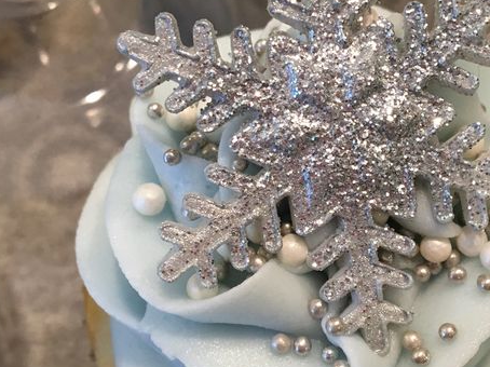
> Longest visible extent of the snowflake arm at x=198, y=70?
Probably 0.02 meters.
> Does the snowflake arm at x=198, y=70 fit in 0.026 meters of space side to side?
yes
